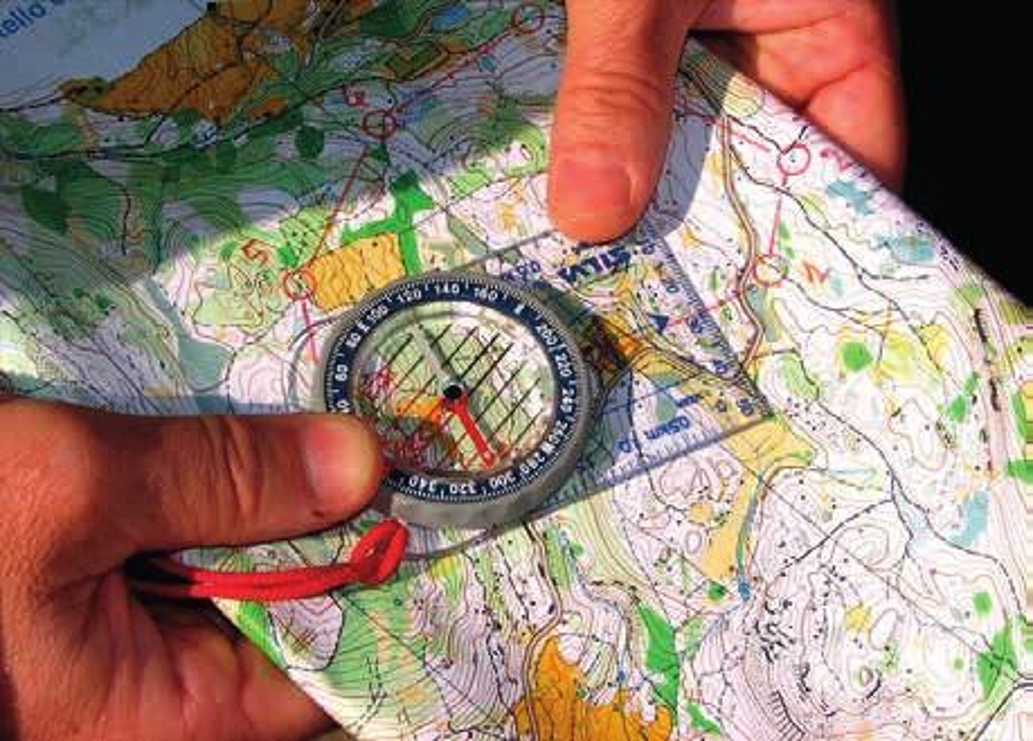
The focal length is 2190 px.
### How far off is the red lanyard cord at (x=284, y=582) from whoever took this picture? Reply in plain English.
Roughly 16.2 inches from the viewpoint.

### Depth of the baseplate compass at (x=462, y=397) from the viewer? Reply in plain English.
Roughly 17.4 inches.

### the spot at pixel (x=147, y=494) further from lens than the spot at pixel (x=755, y=172)
Answer yes or no.
no

### Work out how far the red lanyard cord at (x=284, y=582) is from the baseplate compass at (x=462, y=397). Reply in plain English.
Close to 2.2 inches.

### From the camera, how far is the spot at pixel (x=833, y=546)? Reply in plain English.
I'd say 17.2 inches.

### What distance is the spot at pixel (x=575, y=365) from the camera at? Reply in plain English.
That's 17.3 inches.

### Compute the norm of the vector from the spot at pixel (x=833, y=546) to the spot at pixel (x=755, y=172). Reply in plain English.
Looks like 3.2 inches.

### Compute the norm of the vector from the spot at pixel (x=147, y=494) to the spot at pixel (x=575, y=365). Reply in plain English.
About 3.6 inches.

